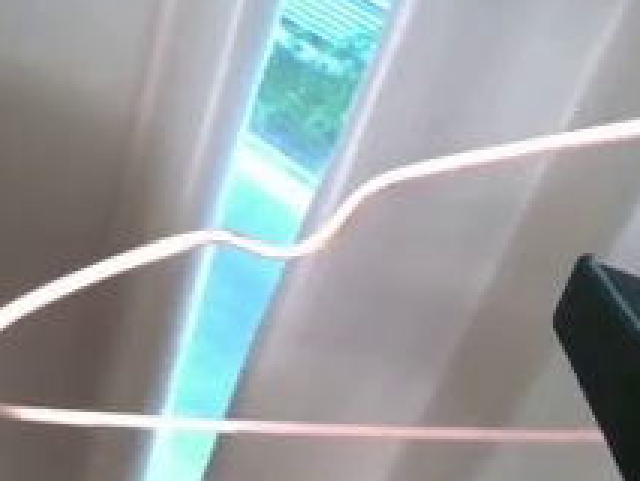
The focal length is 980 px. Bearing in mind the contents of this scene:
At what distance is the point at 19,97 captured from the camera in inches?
31.96

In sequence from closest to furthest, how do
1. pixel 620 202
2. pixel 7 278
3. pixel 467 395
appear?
pixel 620 202, pixel 467 395, pixel 7 278

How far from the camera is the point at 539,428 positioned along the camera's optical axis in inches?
22.55

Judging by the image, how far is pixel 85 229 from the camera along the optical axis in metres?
0.845

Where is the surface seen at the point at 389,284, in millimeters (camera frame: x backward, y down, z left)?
(-643, 30, -42)

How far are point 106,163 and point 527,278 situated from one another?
0.377 meters

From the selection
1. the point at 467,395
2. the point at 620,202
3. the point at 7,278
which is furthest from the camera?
the point at 7,278

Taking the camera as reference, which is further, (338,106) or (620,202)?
(338,106)

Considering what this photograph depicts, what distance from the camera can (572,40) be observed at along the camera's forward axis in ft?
1.749

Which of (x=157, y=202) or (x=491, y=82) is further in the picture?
(x=157, y=202)

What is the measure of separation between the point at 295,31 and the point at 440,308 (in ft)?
0.663

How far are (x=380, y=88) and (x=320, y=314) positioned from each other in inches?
6.56

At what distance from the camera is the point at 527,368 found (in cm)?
57.1

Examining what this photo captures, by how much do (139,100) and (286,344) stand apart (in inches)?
8.96

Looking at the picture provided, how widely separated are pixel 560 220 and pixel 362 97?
12.9 cm

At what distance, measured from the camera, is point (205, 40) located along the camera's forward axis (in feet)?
2.219

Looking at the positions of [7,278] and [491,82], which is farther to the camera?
[7,278]

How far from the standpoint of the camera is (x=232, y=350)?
0.800 metres

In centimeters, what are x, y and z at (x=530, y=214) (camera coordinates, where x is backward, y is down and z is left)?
(-57.9, -1.2, -11.5)

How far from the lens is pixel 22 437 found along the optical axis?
100.0cm

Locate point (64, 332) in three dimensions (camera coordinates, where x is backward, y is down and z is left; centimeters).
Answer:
(-91.8, 9.0, 25.2)

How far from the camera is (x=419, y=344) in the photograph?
2.191 feet

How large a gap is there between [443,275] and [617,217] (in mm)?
139
